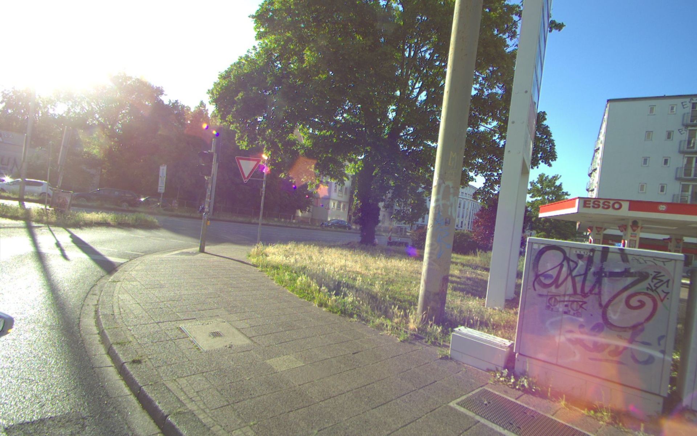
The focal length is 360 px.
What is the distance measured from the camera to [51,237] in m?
10.3

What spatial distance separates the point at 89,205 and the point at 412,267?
2341 cm

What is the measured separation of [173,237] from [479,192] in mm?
12999

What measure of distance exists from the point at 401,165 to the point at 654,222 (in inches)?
807

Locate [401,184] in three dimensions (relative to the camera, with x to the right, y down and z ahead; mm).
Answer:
(1800, -1466, 12550)

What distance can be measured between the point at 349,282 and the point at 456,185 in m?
2.87

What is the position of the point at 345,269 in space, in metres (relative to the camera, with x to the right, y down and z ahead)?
(-0.12, 0.96, 8.59)

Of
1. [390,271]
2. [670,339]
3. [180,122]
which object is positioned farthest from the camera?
[180,122]

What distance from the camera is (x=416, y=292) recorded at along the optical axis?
22.0 feet

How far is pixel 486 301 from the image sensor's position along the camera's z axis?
674 cm

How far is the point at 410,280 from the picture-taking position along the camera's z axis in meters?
8.22

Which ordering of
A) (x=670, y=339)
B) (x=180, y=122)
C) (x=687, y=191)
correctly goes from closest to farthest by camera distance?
(x=670, y=339) < (x=687, y=191) < (x=180, y=122)

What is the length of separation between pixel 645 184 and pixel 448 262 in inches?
1843

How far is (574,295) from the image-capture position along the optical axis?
3311 millimetres

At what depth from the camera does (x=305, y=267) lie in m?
8.51

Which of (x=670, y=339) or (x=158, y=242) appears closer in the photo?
(x=670, y=339)

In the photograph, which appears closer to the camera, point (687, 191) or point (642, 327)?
point (642, 327)

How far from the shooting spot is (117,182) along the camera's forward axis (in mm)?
46429

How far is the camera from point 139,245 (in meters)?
11.4

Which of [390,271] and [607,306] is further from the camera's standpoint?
[390,271]

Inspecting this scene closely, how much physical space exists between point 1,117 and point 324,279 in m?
88.4

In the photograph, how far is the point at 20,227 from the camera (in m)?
11.0

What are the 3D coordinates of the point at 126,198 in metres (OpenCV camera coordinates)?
(-17.29, -2.20, 27.66)
